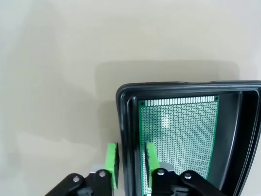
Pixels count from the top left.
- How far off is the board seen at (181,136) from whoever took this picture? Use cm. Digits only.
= 16.9
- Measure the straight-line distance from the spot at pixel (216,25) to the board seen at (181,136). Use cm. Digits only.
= 11.3
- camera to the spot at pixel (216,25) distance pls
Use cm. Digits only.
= 14.3
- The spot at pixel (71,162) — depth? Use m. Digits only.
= 0.174
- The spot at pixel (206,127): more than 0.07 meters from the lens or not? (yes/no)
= Yes
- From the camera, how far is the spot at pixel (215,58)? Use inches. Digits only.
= 6.0
